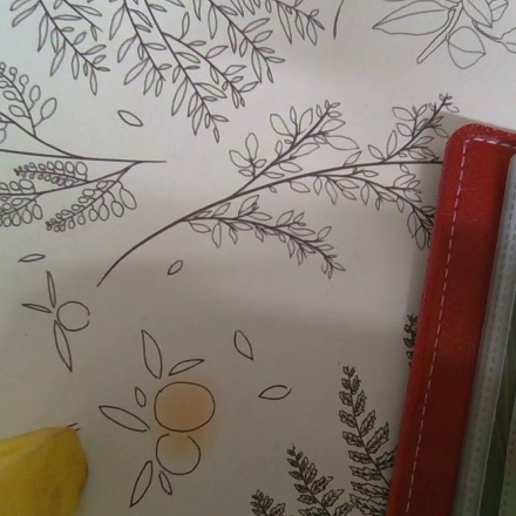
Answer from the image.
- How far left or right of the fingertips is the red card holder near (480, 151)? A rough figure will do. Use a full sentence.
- To be in line with the red card holder near (480, 151), the fingertips should slide 4 cm to the right.
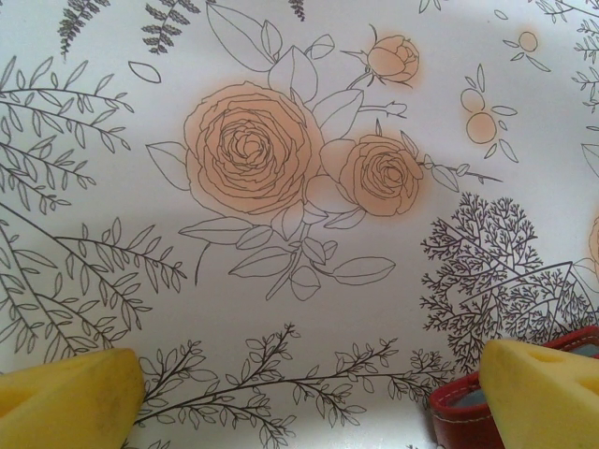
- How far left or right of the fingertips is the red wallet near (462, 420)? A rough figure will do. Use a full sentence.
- To be in line with the red wallet near (462, 420), the fingertips should slide 4 cm to the right.
